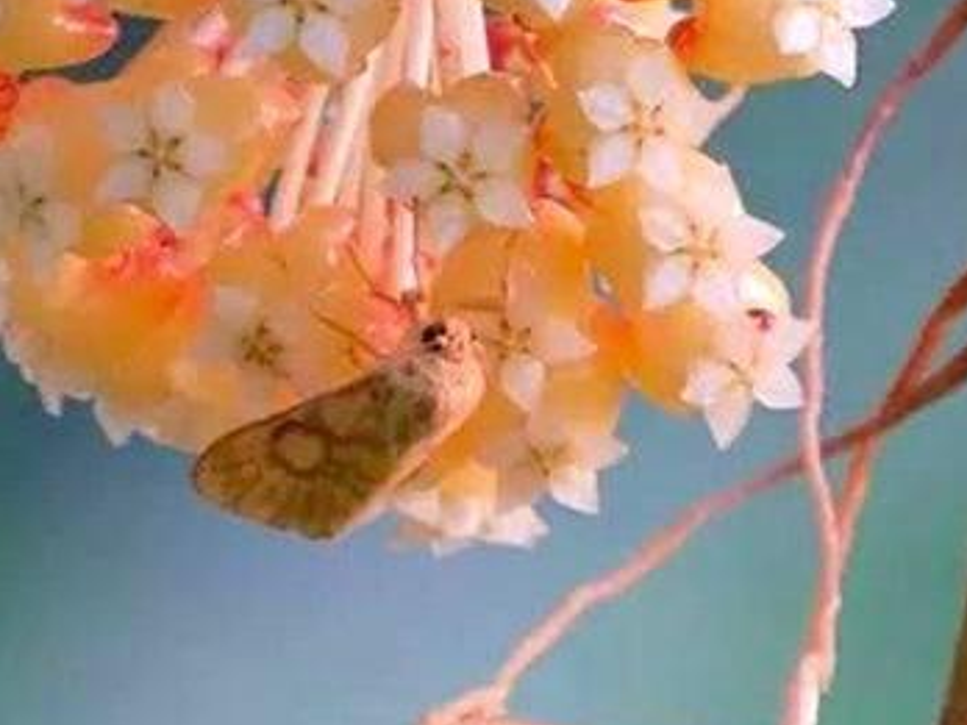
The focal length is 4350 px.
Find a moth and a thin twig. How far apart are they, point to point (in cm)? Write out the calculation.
Moth: at (348, 440), depth ≈ 18.1 cm
Thin twig: at (684, 529), depth ≈ 19.3 cm
Offset across the image ≈ 1.6 cm
Depth offset = 19.3 - 18.1 = 1.2 cm
Distance = sqrt(offset across the image^2 + depth offset^2) = sqrt(1.6^2 + 1.2^2) = 2.0 cm
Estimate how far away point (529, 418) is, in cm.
18.6
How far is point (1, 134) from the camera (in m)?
0.191
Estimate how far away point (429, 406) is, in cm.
18.0
